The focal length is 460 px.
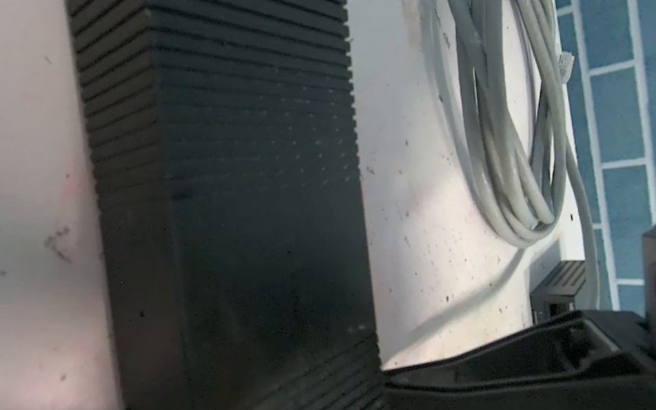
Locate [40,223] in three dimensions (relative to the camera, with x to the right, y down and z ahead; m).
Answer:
(-0.057, 0.003, 0.081)

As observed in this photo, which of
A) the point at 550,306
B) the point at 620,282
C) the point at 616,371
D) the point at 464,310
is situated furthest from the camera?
the point at 620,282

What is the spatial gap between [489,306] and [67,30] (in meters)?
0.26

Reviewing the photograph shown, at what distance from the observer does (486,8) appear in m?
0.26

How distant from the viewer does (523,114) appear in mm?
369

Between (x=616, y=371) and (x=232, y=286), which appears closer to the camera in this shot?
(x=232, y=286)

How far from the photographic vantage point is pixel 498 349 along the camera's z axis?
0.17 metres

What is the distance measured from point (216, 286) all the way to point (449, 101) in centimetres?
20.6

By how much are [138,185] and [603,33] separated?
564 mm

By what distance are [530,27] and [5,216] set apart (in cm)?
37.4

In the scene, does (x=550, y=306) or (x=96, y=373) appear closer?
(x=96, y=373)

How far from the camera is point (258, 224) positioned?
0.10 m

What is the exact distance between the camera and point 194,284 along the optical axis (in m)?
0.08

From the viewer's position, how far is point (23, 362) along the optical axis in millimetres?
76

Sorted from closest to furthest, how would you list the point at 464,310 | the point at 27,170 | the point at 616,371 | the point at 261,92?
the point at 27,170 → the point at 261,92 → the point at 616,371 → the point at 464,310

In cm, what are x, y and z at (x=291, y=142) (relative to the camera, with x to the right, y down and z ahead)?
(-0.9, -1.3, 10.8)

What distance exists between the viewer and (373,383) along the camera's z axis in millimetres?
126

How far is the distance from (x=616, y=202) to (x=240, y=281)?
1.896 ft

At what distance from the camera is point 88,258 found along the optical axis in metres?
0.09

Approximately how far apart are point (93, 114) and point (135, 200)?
0.02 meters

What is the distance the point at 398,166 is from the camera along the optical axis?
211 millimetres

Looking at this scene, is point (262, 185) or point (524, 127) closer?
point (262, 185)

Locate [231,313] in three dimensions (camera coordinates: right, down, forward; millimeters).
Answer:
(-19, 20, 87)
